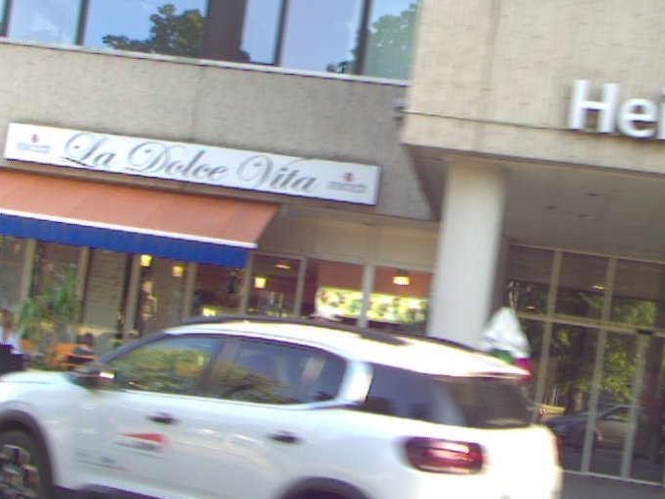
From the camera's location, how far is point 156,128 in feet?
51.7

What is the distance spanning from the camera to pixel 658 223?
12.0m

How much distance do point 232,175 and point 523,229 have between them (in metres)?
4.72

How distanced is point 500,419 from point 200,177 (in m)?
10.5

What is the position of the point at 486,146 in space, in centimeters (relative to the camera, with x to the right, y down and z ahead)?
(158, -100, 994)

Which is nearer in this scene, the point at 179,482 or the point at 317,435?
the point at 317,435

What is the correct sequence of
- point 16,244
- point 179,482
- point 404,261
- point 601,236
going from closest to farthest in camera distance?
point 179,482 → point 601,236 → point 404,261 → point 16,244

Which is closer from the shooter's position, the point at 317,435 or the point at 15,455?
the point at 317,435

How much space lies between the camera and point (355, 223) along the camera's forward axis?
635 inches

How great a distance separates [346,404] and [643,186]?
5.88 meters

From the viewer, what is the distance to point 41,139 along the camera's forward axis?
52.3 ft

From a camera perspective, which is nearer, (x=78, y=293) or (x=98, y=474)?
(x=98, y=474)

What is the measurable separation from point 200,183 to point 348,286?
3.86 meters

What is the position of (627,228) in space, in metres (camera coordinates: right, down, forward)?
(3.88, -0.27, 12.61)

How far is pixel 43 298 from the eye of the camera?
17233 mm

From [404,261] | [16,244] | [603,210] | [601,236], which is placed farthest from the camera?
[16,244]

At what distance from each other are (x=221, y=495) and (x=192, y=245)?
8792 millimetres

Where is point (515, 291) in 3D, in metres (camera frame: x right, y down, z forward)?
(2.98, 0.66, 15.66)

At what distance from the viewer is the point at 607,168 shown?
9.69m

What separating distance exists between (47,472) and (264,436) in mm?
1912

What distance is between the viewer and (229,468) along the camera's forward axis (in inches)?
227

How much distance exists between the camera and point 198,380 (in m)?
6.27

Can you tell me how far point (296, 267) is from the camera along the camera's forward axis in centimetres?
1839
